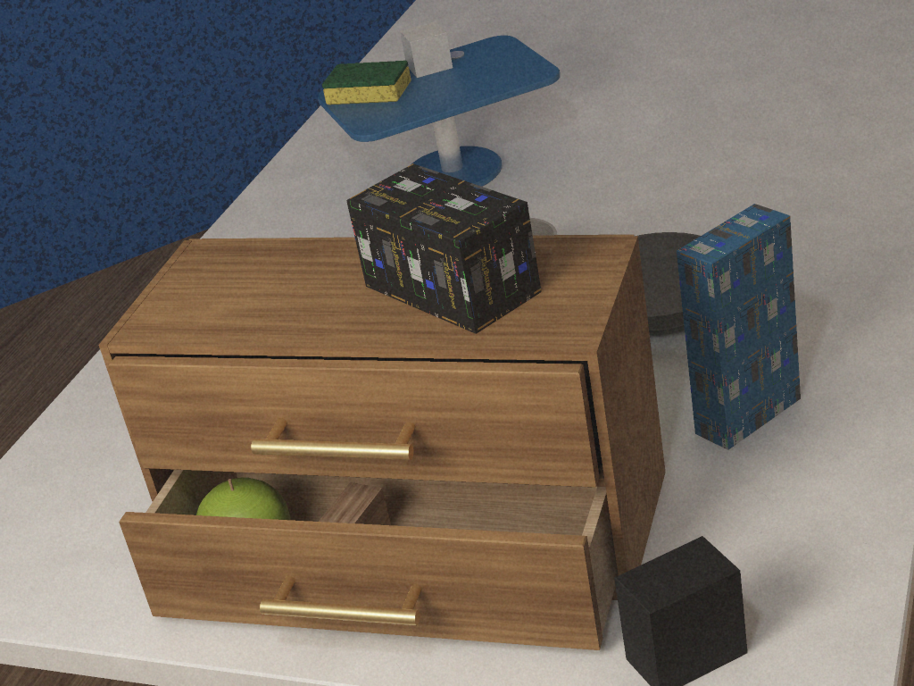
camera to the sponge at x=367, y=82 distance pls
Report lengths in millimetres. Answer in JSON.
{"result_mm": 1723}

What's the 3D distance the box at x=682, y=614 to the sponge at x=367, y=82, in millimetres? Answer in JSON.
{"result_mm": 867}

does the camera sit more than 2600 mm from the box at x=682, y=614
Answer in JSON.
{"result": false}

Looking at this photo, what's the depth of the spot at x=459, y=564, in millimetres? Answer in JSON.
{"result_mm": 1093}

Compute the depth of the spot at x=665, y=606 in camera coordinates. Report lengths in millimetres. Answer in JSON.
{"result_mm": 1030}

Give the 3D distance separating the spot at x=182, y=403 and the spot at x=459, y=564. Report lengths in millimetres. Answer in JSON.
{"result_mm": 240}

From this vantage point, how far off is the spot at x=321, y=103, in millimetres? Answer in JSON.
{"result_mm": 1766}

